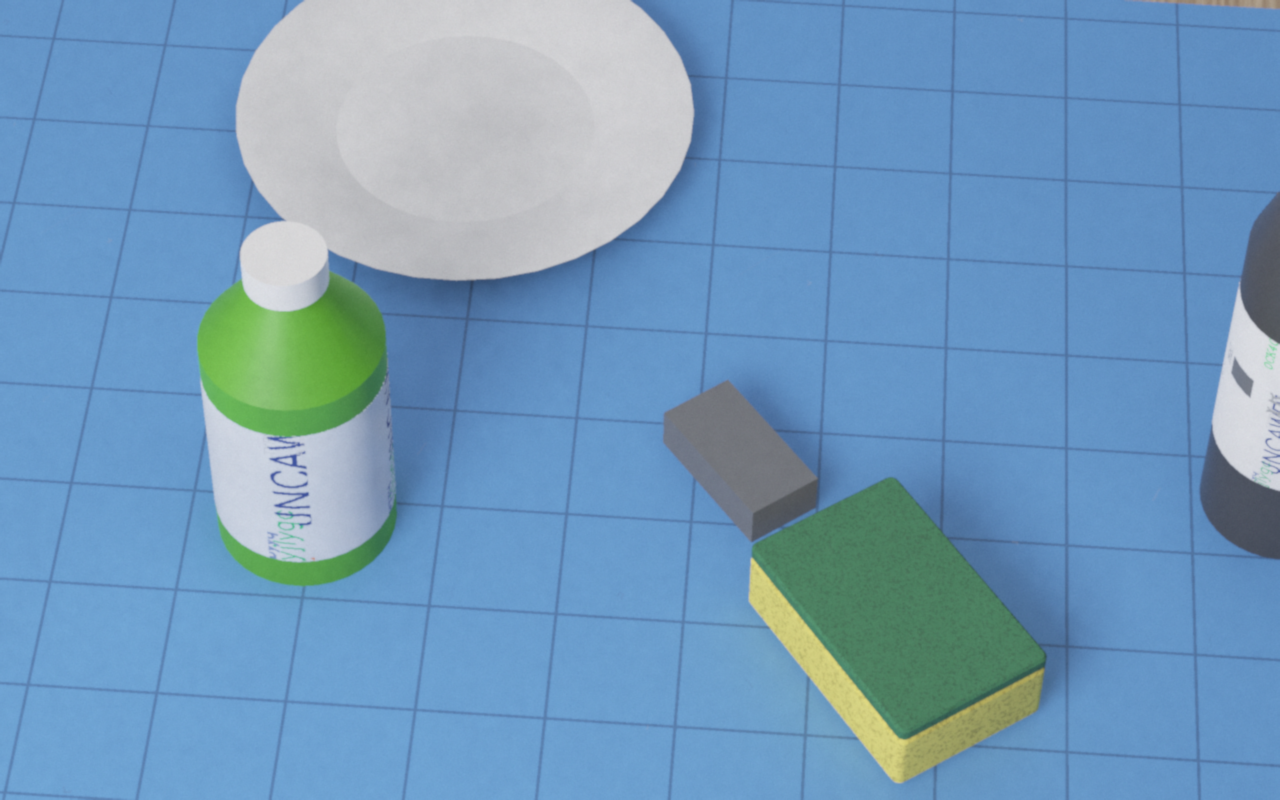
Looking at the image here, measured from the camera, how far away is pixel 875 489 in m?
1.385

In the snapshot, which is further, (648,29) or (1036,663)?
(648,29)

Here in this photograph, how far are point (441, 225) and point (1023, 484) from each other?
0.256 meters

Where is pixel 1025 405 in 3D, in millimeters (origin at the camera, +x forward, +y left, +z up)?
(1456, -148, -2)

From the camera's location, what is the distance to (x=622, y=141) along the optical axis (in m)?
1.530

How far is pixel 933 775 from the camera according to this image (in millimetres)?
1345

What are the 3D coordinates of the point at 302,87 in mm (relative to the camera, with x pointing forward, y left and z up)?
(1547, 138, 128)

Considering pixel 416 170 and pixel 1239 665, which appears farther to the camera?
pixel 416 170

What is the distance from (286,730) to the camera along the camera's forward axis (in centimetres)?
135.5

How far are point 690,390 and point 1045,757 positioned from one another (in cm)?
21.1

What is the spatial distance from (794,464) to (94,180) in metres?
0.320

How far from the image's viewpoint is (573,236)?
1.492 m

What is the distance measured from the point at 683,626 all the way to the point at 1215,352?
0.247 m

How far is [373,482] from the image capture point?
1372 millimetres

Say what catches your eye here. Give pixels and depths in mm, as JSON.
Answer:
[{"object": "bottle", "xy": [298, 413], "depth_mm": 1320}, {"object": "plate", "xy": [464, 129], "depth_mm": 1541}]

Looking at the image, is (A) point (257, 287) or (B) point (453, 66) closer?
(A) point (257, 287)

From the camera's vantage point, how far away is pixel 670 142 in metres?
1.525

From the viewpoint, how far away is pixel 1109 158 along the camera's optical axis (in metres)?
1.540
